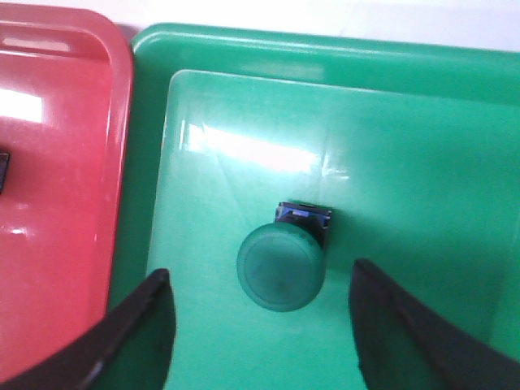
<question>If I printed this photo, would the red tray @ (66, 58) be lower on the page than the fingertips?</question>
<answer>No.</answer>
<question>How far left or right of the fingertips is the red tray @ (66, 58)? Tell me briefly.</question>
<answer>5.2 inches left to line up with the red tray.</answer>
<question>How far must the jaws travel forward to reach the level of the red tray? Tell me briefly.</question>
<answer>Around 7.3 inches to go.</answer>
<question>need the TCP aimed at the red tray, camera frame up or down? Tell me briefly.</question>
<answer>Up from the camera's view.</answer>
